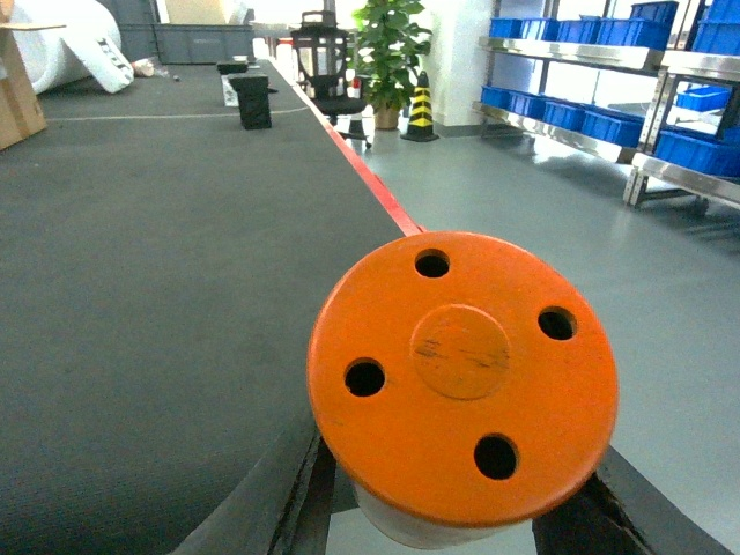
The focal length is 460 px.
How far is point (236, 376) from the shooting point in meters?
0.421

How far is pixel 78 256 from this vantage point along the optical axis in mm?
621

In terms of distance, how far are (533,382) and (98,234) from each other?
76.4cm

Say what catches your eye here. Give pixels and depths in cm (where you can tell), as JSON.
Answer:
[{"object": "crates", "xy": [601, 121]}, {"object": "orange cap", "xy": [463, 377], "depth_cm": 6.5}]

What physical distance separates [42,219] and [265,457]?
843 mm

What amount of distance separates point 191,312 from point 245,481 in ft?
1.552

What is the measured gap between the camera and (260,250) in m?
0.649

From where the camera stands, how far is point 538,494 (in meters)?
0.065

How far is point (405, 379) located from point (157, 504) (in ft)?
1.119

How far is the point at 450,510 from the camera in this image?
0.064 m

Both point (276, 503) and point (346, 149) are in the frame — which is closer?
point (276, 503)

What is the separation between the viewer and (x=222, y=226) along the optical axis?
0.722m

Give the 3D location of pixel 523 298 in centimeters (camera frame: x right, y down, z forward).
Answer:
(2.1, 0.2, 6.8)

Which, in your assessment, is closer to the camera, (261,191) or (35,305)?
(35,305)

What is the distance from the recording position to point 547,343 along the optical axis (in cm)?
6.6

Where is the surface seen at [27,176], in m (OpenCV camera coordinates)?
(-0.693, -0.220, 0.913)

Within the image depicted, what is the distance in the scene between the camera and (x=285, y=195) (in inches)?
33.17

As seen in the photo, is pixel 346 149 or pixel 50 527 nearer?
pixel 50 527
